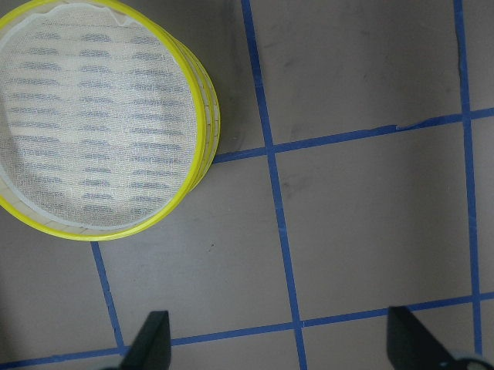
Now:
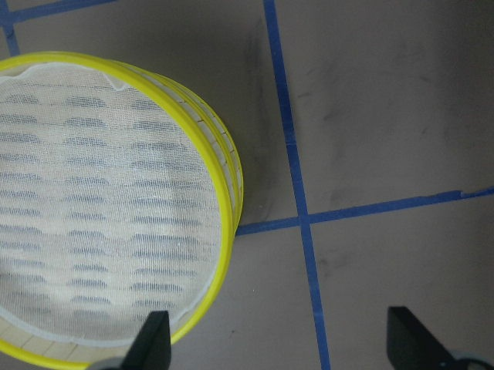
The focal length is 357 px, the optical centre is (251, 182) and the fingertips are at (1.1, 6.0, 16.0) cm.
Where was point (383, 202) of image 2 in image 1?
[333, 134]
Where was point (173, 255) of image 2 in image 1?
[162, 159]
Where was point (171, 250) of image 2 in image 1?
[161, 155]
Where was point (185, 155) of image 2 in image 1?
[171, 78]
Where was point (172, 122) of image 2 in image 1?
[162, 52]
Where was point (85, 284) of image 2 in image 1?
[93, 183]
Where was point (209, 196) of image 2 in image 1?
[189, 111]
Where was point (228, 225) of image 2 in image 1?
[202, 133]
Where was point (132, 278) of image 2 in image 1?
[130, 178]
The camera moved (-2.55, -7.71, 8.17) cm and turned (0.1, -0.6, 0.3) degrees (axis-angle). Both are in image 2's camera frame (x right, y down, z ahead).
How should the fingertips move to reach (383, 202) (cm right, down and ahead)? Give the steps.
Same point in image 1: (333, 134)
Lens distortion: small
With the camera's turn undone = (333, 134) rotated by (-0.1, 0.6, -0.3) degrees = (337, 134)
Parallax in y = 134 - 202 = -68 px
Pixels from centre = 134 - 182 = -48 px
Depth = (focal length × move down - pixels from centre × move ahead) / parallax = (357 × (-7.71) - (-48) × 8.17) / (-68) = (-2752.47 - (-392.16)) / (-68) = -2360.31 / (-68) = 34.7 cm
Right of the camera = (x - centre x) × depth / focal length = (383 - 251) × 34.7 / 357 = 12.8 cm
Down from the camera = (y - centre y) × depth / focal length = (202 - 182) × 34.7 / 357 = 1.9 cm
From the fingertips = (right, down, depth) - fingertips = (12.8, 1.9, 34.7) - (1.1, 6.0, 16.0) = (11.7, -4.1, 18.7) cm
Would closing now pinch that exact spot? no
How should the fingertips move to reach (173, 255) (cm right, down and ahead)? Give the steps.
Same point in image 1: (162, 159)
Lens distortion: small
With the camera's turn undone = (162, 159) rotated by (-0.1, 0.6, -0.3) degrees = (166, 160)
Parallax in y = 160 - 255 = -95 px
Pixels from centre = 160 - 182 = -22 px
Depth = (focal length × move down - pixels from centre × move ahead) / parallax = (357 × (-7.71) - (-22) × 8.17) / (-95) = (-2752.47 - (-179.74)) / (-95) = -2572.73 / (-95) = 27.1 cm
Right of the camera = (x - centre x) × depth / focal length = (173 - 251) × 27.1 / 357 = -5.9 cm
Down from the camera = (y - centre y) × depth / focal length = (255 - 182) × 27.1 / 357 = 5.5 cm
From the fingertips = (right, down, depth) - fingertips = (-5.9, 5.5, 27.1) - (1.1, 6.0, 16.0) = (-7.0, -0.5, 11.1) cm
Would closing now pinch that exact spot? no
